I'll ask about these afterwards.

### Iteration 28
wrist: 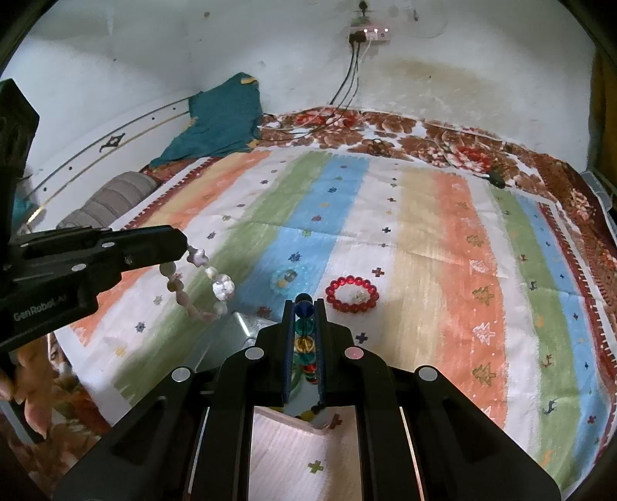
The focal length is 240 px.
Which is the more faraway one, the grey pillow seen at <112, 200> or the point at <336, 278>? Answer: the grey pillow seen at <112, 200>

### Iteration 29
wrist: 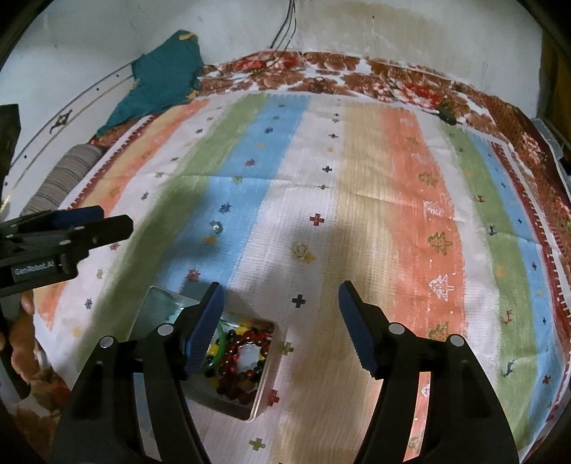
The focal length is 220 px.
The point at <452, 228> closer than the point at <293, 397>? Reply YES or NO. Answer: NO
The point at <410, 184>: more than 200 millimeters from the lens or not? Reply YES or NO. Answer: YES

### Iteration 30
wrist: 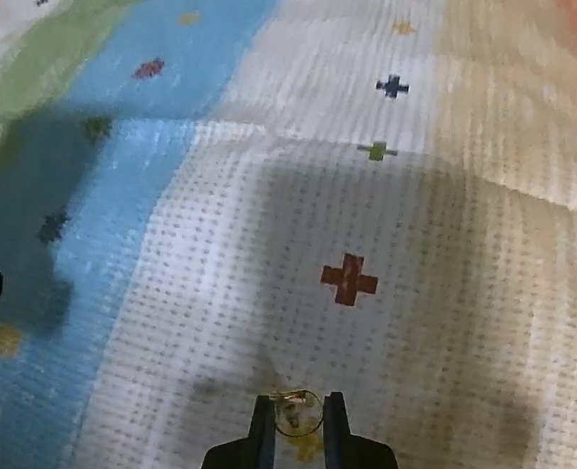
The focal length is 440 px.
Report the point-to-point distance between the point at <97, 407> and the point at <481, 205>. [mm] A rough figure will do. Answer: around 171 millimeters
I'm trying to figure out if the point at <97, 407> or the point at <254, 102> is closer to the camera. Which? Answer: the point at <97, 407>
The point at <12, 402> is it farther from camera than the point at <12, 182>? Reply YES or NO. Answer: NO

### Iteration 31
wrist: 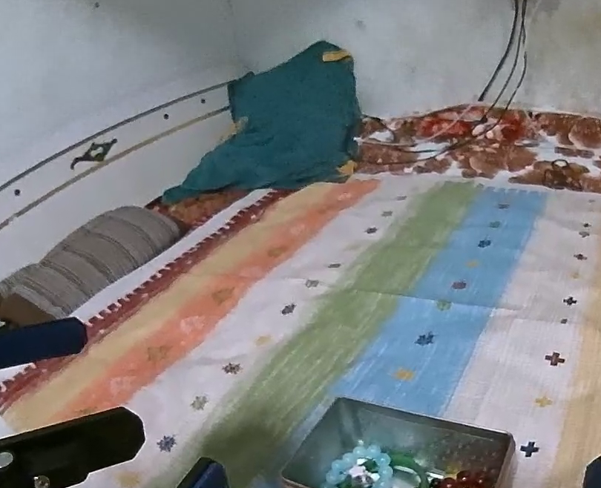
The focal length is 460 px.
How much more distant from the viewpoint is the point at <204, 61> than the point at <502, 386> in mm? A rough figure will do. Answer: around 995 millimeters
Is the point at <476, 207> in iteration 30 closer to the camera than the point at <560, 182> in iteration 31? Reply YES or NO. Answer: YES
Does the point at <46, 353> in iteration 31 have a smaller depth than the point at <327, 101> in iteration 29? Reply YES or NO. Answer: YES
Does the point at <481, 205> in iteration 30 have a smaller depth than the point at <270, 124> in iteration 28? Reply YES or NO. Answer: YES
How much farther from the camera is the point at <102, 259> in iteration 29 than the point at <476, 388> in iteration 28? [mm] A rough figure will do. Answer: 81 millimeters
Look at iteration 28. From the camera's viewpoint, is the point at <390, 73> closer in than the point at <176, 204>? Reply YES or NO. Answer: NO
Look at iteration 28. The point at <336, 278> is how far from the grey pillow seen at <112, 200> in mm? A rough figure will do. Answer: around 727 millimeters
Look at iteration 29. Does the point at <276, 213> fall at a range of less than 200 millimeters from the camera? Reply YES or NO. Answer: NO
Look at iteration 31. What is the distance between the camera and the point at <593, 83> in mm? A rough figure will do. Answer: around 877 millimeters
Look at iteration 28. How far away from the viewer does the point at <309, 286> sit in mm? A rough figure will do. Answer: around 358 millimeters
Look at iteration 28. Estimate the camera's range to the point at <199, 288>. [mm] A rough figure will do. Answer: around 361 millimeters
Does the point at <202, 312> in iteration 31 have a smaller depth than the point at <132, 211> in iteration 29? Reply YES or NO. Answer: NO
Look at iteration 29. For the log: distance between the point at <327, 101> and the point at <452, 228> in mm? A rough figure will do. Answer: around 463 millimeters
